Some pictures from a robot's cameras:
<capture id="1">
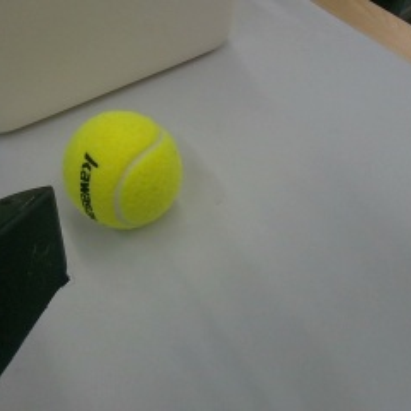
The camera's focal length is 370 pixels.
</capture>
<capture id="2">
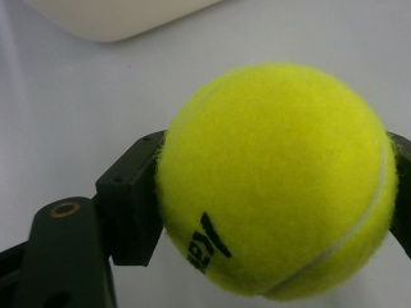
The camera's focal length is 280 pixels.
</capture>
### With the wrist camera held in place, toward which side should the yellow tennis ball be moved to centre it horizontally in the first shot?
right

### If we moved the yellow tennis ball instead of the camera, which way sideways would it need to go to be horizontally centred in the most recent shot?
left

